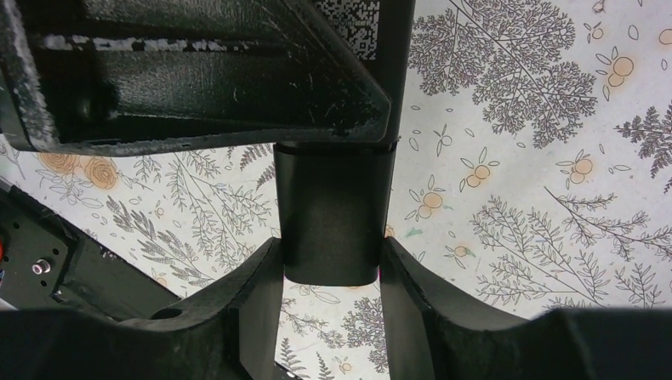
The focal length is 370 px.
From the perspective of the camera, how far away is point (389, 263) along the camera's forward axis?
0.11 metres

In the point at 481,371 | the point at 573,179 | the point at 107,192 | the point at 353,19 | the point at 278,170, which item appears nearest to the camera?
the point at 481,371

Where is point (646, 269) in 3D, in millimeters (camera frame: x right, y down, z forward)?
(207, 53, 243)

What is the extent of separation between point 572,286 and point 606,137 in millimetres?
104

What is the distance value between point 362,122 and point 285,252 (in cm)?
5.9

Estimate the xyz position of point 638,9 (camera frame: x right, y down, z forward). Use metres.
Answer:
(0.166, -0.099, 0.204)

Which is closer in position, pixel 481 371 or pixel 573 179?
pixel 481 371

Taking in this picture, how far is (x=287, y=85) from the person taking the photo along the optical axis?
92mm

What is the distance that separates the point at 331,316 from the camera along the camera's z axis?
11.58 inches

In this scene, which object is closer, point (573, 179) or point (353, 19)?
point (353, 19)

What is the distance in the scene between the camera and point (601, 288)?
0.824ft

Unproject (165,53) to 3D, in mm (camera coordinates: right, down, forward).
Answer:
(-38, -30, 81)

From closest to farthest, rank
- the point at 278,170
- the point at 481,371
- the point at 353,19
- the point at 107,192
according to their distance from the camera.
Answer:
the point at 481,371
the point at 353,19
the point at 278,170
the point at 107,192

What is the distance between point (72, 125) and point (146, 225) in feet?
0.81

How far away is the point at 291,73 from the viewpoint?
0.09 metres

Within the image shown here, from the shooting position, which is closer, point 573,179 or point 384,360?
point 384,360

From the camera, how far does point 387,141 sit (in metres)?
0.12

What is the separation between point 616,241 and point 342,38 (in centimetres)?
24.6

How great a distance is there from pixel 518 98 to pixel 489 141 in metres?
0.03

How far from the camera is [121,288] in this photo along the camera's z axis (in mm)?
322

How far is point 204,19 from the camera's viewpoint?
81 millimetres

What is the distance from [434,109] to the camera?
0.776 ft
